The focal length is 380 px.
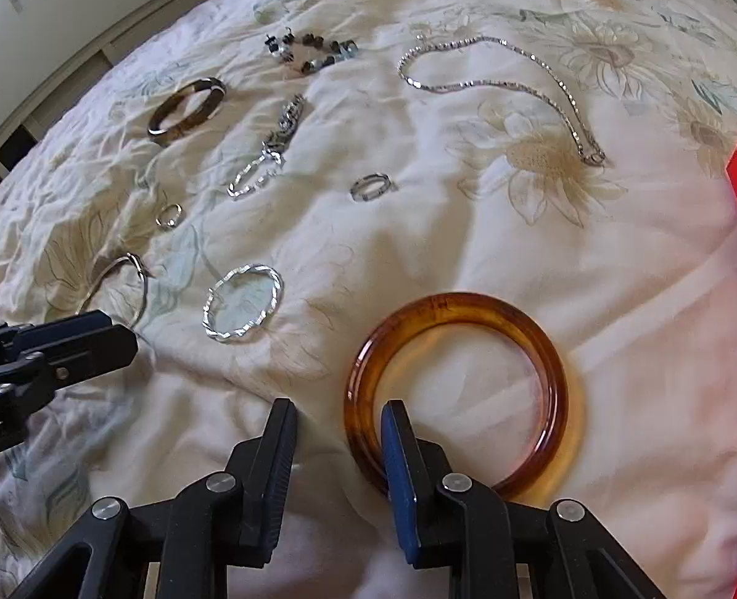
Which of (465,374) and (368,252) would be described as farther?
(368,252)

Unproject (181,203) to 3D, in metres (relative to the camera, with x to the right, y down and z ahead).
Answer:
(-0.118, -0.062, 0.216)

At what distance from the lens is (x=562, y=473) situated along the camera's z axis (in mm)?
97

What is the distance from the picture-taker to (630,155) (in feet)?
0.487

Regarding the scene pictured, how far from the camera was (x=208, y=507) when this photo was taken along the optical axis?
62 mm

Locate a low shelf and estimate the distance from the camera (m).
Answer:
[81, 77], 0.981 m

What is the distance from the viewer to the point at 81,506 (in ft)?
0.377

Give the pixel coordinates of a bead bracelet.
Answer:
(310,50)

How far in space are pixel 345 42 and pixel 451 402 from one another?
291 mm

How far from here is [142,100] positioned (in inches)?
12.18

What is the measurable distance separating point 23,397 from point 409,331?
0.136 meters

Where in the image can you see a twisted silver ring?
(242, 302)

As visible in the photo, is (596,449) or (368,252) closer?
(596,449)

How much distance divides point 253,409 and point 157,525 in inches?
2.62

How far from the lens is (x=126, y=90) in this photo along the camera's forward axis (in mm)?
424

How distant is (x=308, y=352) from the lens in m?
0.131

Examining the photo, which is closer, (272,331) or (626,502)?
(626,502)

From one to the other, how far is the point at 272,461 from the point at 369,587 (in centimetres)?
5.7

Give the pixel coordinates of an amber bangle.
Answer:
(544, 337)

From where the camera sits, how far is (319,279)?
14.6 cm

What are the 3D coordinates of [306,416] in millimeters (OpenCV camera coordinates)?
(-20, 39, 120)

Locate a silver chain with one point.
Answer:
[502, 65]
